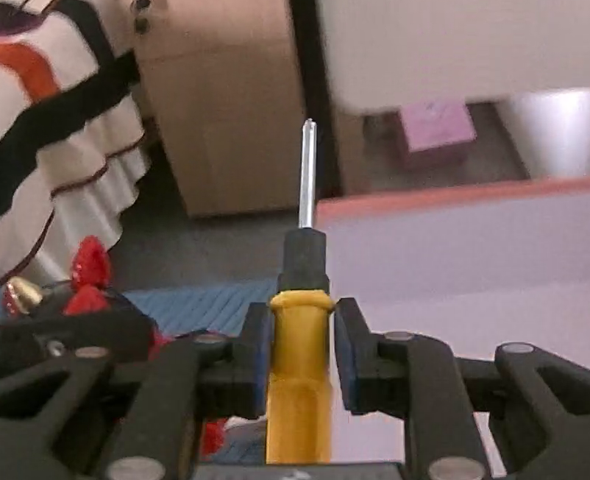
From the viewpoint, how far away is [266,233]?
46.44 inches

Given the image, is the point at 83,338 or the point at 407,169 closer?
the point at 83,338

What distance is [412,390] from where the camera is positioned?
0.079 m

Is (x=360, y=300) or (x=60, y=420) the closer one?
(x=60, y=420)

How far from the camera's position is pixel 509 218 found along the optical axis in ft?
1.352

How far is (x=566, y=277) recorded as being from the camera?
0.450m

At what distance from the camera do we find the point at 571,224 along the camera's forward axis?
410mm

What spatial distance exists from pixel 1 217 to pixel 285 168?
2.019 feet

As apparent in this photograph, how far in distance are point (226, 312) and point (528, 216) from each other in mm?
279

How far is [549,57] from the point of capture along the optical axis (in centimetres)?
36.2

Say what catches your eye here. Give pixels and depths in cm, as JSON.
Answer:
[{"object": "yellow-handled screwdriver", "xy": [301, 362], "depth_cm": 12.5}]

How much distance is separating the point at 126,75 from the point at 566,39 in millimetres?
873

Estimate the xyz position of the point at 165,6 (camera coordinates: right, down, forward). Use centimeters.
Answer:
(-22.9, -40.6, 87.4)

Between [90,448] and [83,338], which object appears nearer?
[90,448]

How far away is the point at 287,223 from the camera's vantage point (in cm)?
119.7

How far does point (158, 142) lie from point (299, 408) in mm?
1183

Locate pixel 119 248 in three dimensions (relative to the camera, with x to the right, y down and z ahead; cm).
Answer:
(-39.9, 2.4, 119.9)

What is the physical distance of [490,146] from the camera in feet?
3.997
